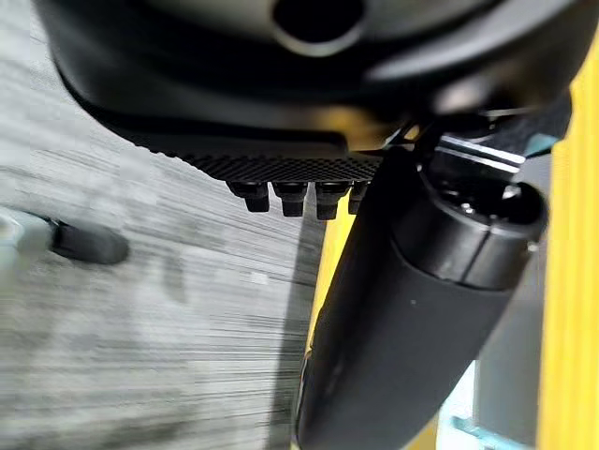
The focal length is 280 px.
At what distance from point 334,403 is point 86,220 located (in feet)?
2.010

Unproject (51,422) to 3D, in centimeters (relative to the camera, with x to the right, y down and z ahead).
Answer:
(-45.9, 32.2, 48.4)

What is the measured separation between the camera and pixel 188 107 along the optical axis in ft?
0.184

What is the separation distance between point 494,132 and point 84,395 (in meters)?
0.716

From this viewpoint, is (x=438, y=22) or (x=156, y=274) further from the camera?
(x=156, y=274)

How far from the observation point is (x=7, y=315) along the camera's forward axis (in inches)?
17.98

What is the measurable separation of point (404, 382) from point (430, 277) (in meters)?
0.038

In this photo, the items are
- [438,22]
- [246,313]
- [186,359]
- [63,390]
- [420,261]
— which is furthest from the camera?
[246,313]

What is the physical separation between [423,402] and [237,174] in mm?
89

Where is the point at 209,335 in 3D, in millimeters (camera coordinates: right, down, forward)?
(-240, 224, 648)

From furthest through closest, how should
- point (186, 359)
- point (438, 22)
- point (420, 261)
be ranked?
1. point (186, 359)
2. point (420, 261)
3. point (438, 22)

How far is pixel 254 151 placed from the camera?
2.73 inches

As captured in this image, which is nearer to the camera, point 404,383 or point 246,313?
point 404,383

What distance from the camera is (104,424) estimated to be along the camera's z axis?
0.529 meters

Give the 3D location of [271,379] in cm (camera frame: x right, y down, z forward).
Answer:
(-11.1, 37.0, 74.1)

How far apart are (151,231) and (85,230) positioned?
0.106 m

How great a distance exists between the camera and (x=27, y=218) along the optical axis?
0.419 meters

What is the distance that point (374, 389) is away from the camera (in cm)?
8.6

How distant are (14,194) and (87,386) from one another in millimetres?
358

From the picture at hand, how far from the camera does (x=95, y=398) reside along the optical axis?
0.523m

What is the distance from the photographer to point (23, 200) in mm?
472

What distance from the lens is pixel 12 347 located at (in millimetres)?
459

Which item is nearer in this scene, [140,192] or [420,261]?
[420,261]
